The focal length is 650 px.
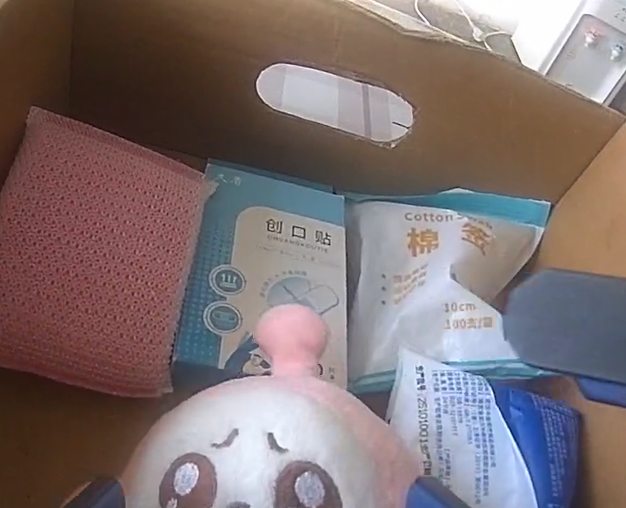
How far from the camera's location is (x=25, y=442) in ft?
0.74

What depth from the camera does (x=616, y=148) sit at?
0.971 feet

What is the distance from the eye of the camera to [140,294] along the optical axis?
9.48 inches

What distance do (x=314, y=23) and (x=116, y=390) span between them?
17.9 centimetres

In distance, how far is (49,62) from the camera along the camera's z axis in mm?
265

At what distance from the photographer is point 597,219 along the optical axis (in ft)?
0.97

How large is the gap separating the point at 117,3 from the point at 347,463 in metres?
0.23

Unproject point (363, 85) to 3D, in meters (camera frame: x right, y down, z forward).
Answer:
(0.027, -0.087, 0.326)

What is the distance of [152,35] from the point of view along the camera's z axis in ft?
0.94

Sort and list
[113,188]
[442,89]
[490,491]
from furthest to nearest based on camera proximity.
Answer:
1. [442,89]
2. [113,188]
3. [490,491]

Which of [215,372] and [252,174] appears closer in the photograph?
[215,372]

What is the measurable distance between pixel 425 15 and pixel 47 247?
65.07 inches

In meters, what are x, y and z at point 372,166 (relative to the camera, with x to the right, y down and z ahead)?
(0.031, -0.046, 0.336)

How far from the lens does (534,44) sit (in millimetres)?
1673

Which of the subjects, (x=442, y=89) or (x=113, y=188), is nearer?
(x=113, y=188)

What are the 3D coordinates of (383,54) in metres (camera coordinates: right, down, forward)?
(0.033, -0.093, 0.290)

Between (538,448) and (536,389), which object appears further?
(536,389)

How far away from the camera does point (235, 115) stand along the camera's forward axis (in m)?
0.32

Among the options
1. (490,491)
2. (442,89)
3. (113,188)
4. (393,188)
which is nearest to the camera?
(490,491)

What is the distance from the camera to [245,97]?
313 mm

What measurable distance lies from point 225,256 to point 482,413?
0.12 metres

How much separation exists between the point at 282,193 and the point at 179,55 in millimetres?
83

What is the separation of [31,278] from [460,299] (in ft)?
0.58
